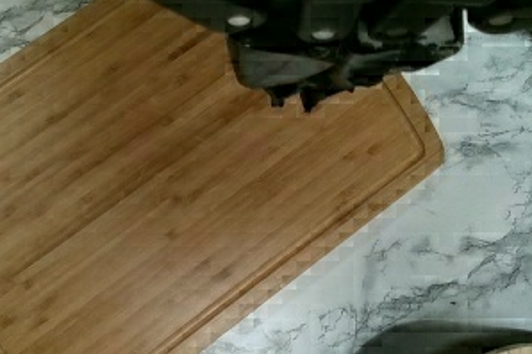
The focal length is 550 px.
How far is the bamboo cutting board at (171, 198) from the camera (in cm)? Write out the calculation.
True size ≈ 29.6 cm
Edges: (53, 26), (249, 310)
Size in the image = √((249 − 53)² + (310 − 26)²) = 345 px
Distance from the camera = focal length × true size ÷ size in the image = 550 × 29.6 ÷ 345 = 47.2 cm
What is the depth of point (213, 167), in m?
0.459
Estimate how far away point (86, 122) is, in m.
0.467
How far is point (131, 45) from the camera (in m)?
0.479
